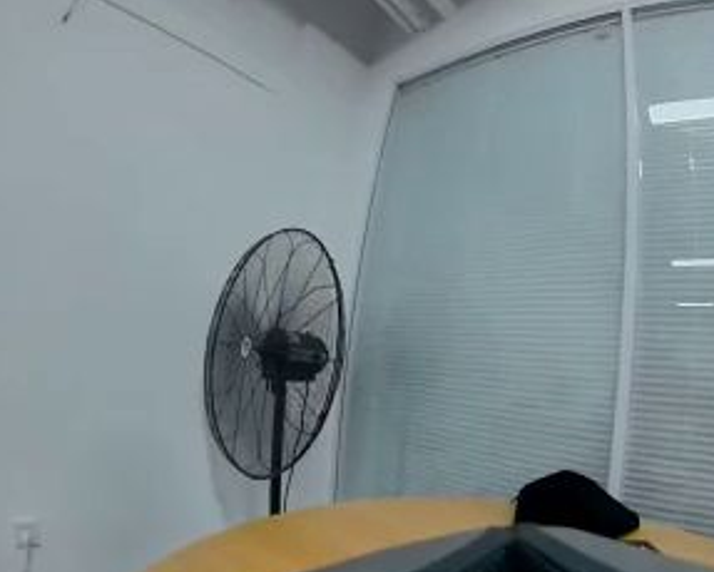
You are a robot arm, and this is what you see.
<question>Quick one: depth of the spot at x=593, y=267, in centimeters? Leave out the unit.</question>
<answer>88.1</answer>
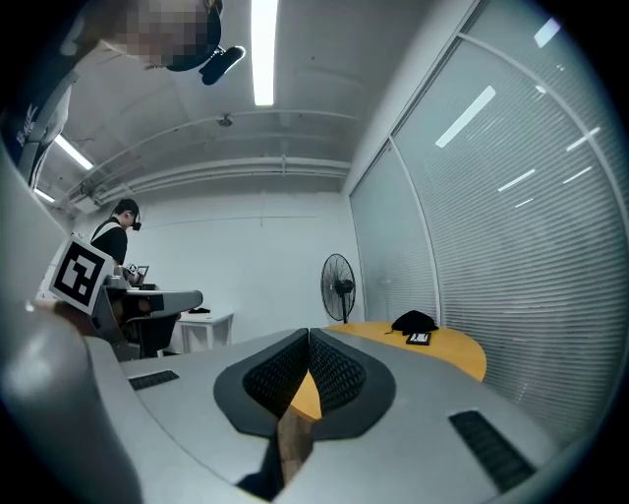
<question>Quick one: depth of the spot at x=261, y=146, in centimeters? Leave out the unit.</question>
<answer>222.8</answer>
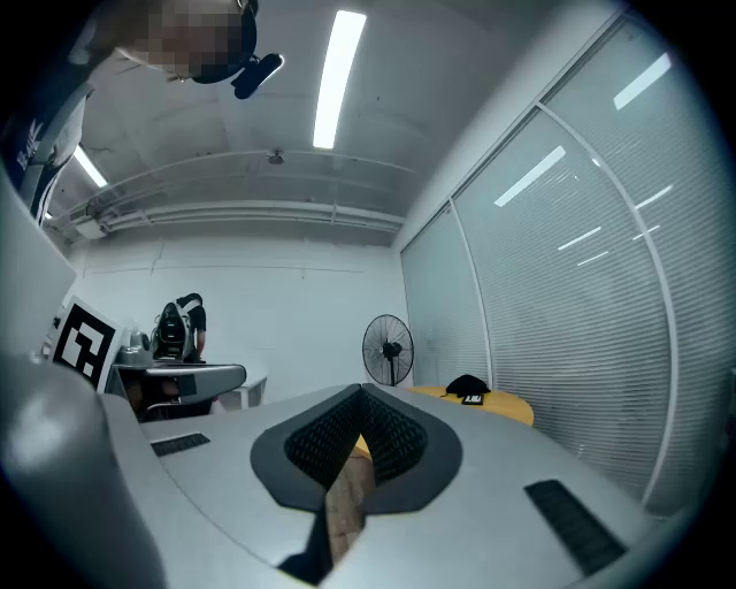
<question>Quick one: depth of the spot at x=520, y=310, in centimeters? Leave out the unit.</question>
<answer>88.0</answer>
